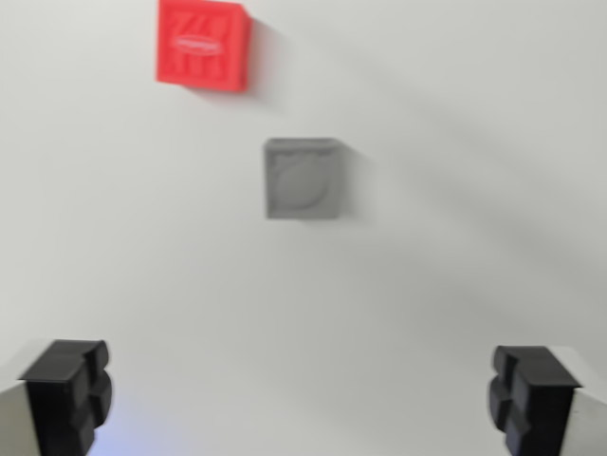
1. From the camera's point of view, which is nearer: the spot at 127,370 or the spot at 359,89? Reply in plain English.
Between the spot at 127,370 and the spot at 359,89, the one that comes first in depth is the spot at 359,89.
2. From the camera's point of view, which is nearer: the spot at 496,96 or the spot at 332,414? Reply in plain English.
Between the spot at 496,96 and the spot at 332,414, the one that comes first in depth is the spot at 496,96.
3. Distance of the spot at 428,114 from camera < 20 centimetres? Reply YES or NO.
NO
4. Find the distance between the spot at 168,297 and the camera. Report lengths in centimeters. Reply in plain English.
The spot at 168,297 sits 42.0 centimetres from the camera.
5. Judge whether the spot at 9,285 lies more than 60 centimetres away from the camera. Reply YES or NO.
NO
